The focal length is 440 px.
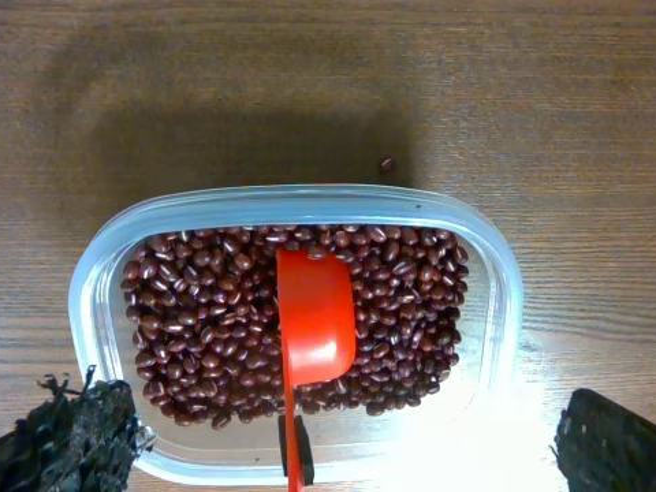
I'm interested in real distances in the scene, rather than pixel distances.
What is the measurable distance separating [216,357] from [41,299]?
11.3cm

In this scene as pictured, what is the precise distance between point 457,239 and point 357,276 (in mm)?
44

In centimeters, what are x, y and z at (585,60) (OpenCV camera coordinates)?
(12.2, -8.8, 20.2)

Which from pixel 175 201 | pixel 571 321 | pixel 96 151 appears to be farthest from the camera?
pixel 571 321

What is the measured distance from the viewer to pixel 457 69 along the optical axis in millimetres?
202

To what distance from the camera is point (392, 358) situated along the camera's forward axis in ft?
0.62

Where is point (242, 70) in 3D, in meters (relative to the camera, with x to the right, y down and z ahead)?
(-0.038, -0.079, 0.201)

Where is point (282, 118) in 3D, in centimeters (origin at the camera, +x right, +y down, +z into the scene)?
(-2.1, -6.0, 20.8)

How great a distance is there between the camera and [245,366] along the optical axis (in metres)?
0.20

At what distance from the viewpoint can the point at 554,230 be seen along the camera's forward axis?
0.23m

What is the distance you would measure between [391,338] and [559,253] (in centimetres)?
11.4

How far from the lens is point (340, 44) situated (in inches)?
7.80

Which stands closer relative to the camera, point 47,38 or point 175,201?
point 175,201

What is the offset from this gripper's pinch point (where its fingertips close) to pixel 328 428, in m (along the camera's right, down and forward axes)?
(-0.005, 0.049, 0.110)

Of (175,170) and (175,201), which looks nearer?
(175,201)

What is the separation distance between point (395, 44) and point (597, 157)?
0.12m

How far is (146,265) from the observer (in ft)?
0.55

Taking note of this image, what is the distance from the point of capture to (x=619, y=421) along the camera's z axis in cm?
7.2

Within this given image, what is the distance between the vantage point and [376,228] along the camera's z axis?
16.8 cm

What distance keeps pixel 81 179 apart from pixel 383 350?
161 millimetres

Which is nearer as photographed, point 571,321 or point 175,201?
point 175,201

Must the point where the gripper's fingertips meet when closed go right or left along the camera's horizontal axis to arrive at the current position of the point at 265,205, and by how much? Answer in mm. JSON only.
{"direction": "left", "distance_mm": 26}

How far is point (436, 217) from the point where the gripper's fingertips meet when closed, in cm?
7.5

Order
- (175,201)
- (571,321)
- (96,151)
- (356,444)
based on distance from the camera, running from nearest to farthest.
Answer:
(175,201) → (356,444) → (96,151) → (571,321)

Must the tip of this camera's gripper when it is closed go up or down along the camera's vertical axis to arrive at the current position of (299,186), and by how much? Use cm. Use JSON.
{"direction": "up", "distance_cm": 5.5}

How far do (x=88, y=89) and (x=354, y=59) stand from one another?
4.72 inches

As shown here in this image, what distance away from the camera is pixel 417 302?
0.606 feet
